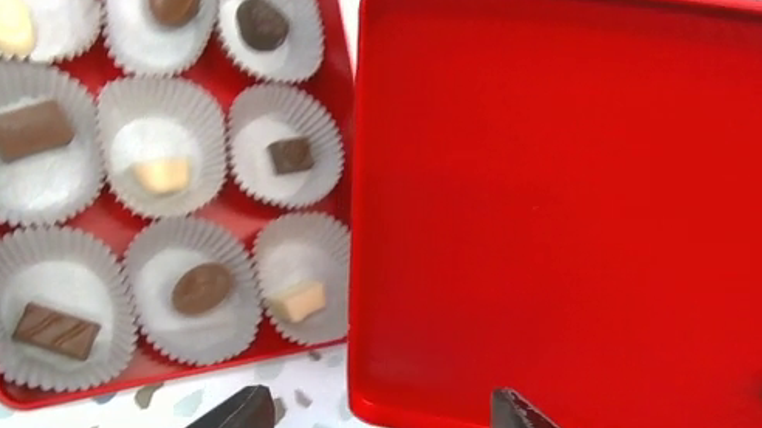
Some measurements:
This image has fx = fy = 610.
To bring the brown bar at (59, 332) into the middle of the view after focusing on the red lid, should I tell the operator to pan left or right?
Left.
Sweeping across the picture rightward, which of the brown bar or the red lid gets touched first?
The brown bar.
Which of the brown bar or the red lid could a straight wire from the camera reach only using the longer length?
The brown bar.
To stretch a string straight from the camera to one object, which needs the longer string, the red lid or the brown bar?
The brown bar.
